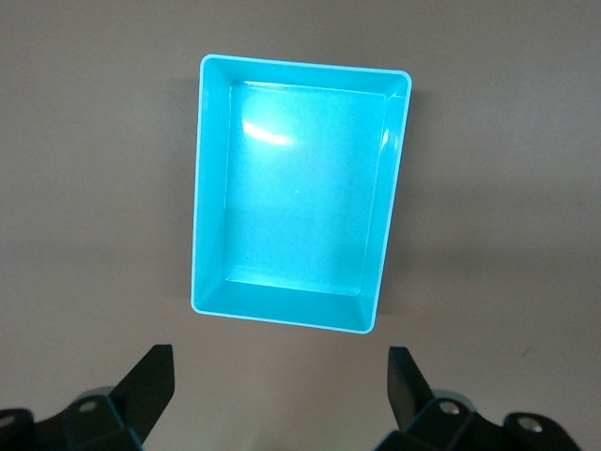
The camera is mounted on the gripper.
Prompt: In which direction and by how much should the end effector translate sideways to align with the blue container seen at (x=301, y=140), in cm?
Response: Right: 0.7 centimeters

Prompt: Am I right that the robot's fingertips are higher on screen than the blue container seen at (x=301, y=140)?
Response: No

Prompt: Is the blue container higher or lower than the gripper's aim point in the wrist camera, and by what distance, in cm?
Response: Up: 15.8 centimeters

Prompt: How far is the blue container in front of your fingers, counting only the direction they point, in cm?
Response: 37.2 centimeters

